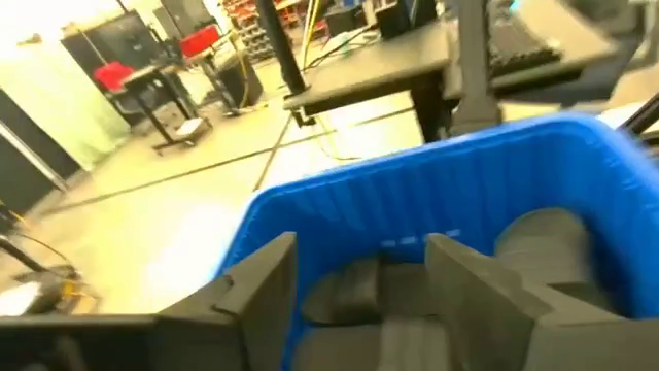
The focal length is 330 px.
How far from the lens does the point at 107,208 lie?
3.493 m

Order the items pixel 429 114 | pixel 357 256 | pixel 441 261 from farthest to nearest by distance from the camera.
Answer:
pixel 429 114 → pixel 357 256 → pixel 441 261

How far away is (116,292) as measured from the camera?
90.18 inches

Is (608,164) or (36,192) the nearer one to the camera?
(608,164)

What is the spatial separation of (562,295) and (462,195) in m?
0.375

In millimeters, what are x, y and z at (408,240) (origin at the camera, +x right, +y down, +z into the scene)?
(111, 76, 488)

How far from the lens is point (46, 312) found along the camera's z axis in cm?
239.0

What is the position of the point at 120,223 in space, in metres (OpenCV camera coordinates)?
(-1.978, 0.323, 3.094)

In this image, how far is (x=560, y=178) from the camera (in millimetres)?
366

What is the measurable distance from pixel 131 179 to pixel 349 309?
413.7 centimetres

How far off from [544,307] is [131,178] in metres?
4.498

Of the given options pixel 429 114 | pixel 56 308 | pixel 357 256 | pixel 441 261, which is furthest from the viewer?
pixel 56 308

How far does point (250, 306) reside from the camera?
2.45 inches

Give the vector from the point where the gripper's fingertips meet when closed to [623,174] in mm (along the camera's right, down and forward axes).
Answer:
(232, -31, 165)

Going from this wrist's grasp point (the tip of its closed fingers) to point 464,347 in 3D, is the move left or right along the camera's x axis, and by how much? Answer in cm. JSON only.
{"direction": "right", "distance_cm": 2.3}

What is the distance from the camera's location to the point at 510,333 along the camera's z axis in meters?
0.064

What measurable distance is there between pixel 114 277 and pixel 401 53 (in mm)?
2576

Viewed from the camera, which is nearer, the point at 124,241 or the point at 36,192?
the point at 124,241

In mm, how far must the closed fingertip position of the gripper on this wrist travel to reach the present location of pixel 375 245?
405

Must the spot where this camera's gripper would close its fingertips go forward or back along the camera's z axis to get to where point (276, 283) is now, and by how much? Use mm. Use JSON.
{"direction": "back", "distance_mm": 31}

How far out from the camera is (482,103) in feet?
1.616

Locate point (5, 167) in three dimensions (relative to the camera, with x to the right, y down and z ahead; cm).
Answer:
(-368.3, -23.7, 372.2)

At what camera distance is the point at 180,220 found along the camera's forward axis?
2.714m

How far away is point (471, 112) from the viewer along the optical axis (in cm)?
49.8

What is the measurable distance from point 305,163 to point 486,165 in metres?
2.255

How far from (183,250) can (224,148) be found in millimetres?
1408

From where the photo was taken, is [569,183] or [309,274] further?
[309,274]
